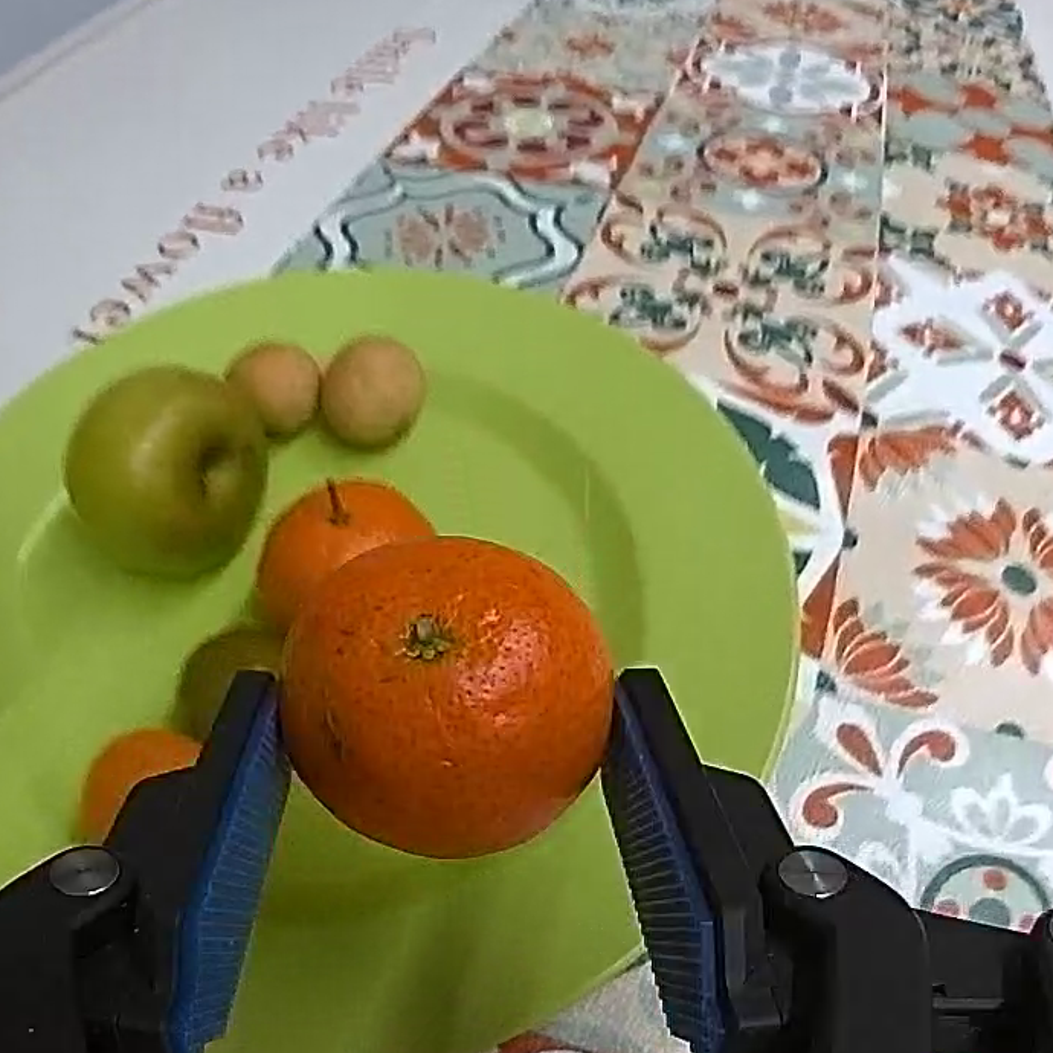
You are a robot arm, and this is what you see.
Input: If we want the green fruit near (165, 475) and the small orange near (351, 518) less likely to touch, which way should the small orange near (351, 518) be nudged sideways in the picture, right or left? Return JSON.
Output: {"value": "right"}
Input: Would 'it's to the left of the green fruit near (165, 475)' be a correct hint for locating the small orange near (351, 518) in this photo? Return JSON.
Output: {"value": "no"}
